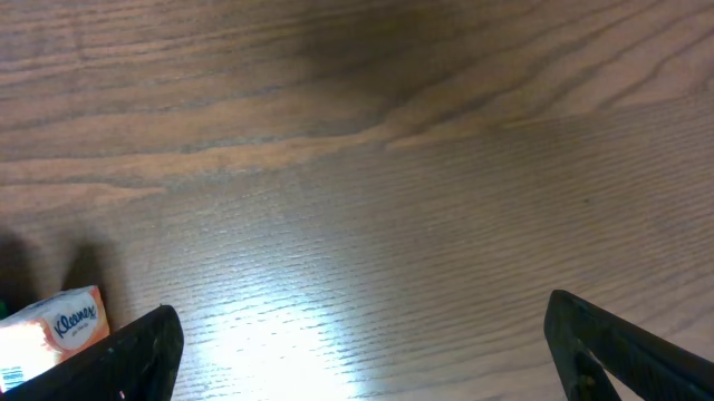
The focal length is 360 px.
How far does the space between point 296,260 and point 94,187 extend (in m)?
0.13

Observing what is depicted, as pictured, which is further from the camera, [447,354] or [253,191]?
[447,354]

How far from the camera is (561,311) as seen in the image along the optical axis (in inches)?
3.48

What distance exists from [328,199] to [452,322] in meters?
0.12

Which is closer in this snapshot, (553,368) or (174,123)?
(174,123)

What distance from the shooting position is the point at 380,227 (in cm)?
23.2

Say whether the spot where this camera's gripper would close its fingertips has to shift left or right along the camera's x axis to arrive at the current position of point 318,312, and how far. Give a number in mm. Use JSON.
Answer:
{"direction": "left", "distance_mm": 23}

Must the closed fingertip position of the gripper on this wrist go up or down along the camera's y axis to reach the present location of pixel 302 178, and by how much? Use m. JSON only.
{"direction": "up", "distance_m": 0.047}

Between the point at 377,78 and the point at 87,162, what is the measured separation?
18.2 cm

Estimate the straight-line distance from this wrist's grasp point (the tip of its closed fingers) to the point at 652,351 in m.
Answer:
0.06

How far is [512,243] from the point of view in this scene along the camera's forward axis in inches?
9.46

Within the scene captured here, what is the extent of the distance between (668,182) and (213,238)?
0.30 m

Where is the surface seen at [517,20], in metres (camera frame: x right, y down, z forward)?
(0.103, -0.113, 0.227)

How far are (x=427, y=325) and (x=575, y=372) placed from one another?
163 millimetres

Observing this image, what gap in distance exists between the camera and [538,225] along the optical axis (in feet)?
0.79

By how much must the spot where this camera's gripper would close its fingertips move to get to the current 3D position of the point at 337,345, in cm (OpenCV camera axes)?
(-1.0, 6.2, 14.2)

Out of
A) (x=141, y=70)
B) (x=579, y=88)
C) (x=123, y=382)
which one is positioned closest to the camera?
(x=123, y=382)

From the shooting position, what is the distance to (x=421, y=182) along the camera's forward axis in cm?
23.1

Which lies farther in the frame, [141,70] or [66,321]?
[141,70]

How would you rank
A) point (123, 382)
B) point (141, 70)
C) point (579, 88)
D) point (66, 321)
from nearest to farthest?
point (123, 382), point (66, 321), point (141, 70), point (579, 88)

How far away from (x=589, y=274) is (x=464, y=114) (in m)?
0.14

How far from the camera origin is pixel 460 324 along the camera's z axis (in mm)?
242

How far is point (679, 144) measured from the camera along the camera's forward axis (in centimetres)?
24.3

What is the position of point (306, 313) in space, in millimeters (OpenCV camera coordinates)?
(-31, 74, 233)

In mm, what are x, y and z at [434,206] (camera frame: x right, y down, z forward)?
(52, 5, 234)

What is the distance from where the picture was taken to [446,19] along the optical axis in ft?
0.73

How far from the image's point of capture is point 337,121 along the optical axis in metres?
0.22
